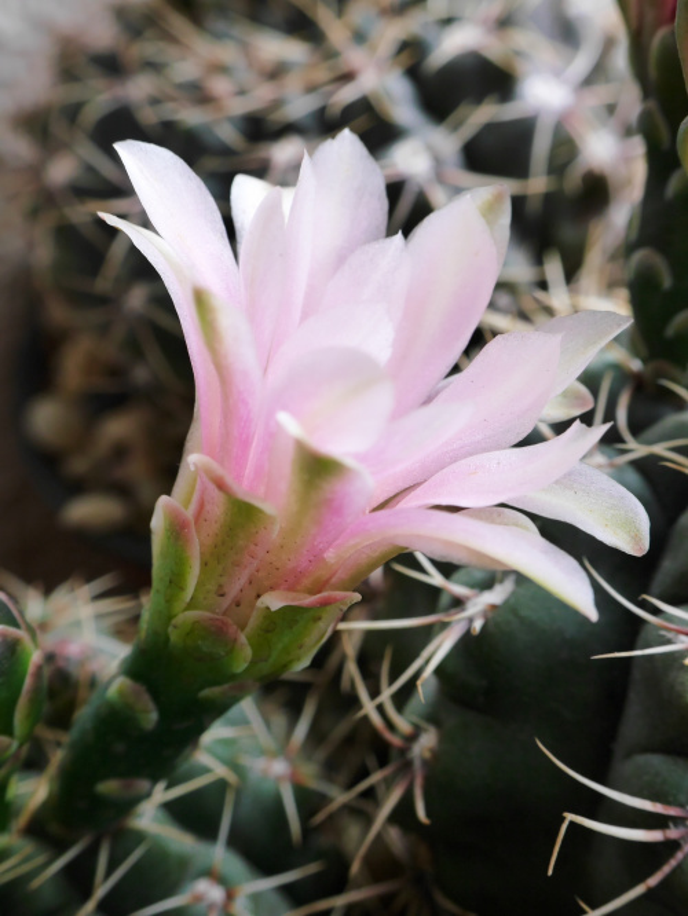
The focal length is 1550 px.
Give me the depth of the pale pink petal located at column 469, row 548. around 4.7 in
